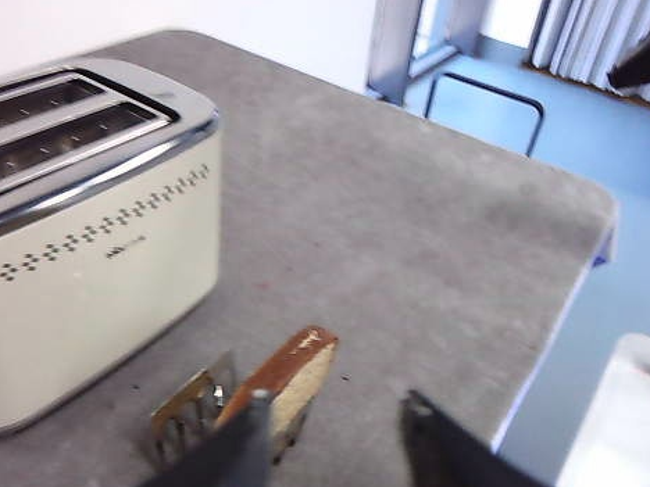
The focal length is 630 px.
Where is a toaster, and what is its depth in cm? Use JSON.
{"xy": [53, 229], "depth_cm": 36.6}
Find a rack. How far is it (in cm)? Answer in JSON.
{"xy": [192, 416], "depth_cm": 46.6}
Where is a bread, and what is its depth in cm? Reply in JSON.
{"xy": [290, 383], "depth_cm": 33.5}
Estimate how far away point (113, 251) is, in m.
0.416
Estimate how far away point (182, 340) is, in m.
0.533
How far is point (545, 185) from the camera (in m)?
0.831
